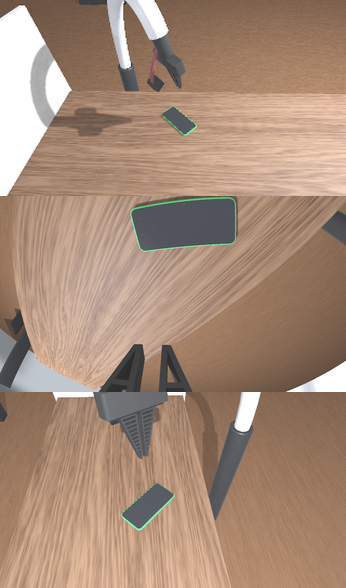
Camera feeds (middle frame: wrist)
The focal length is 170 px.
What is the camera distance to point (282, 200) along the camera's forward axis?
182 millimetres

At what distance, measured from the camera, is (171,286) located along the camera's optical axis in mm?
313

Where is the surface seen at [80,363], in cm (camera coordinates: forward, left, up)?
(69.4, 47.1, -35.5)

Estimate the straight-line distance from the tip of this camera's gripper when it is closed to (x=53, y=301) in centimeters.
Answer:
45.4

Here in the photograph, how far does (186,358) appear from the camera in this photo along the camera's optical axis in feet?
5.967

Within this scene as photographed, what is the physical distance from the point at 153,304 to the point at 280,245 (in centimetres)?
27.4

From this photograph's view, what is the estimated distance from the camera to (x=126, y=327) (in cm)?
41.8

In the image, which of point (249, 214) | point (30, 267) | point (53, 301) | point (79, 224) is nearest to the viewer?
point (249, 214)

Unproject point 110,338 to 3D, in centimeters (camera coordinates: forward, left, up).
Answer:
(46.9, 19.1, -13.7)

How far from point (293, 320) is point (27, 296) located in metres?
1.843

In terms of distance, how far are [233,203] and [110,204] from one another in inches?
7.25

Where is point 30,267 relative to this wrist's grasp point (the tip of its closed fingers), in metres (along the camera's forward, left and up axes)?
(0.234, 0.361, 0.097)

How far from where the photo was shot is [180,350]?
1702mm

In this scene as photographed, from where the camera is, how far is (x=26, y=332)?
171.9 centimetres

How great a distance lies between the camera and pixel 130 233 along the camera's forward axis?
0.818 feet

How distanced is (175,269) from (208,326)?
1187 mm

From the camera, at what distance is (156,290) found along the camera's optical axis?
32.3 cm

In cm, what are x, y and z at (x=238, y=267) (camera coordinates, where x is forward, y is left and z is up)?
(27.2, -11.5, 4.5)

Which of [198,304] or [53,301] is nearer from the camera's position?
[198,304]

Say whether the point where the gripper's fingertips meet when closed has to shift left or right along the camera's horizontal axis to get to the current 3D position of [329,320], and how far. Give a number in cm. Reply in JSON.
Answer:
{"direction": "right", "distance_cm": 172.2}

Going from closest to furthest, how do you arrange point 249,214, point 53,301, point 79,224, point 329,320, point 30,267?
point 249,214 → point 79,224 → point 30,267 → point 53,301 → point 329,320

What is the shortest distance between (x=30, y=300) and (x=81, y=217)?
1.283 feet

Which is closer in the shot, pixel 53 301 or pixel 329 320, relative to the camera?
pixel 53 301

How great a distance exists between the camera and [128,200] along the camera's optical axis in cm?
21.3

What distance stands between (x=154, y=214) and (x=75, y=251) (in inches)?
7.03
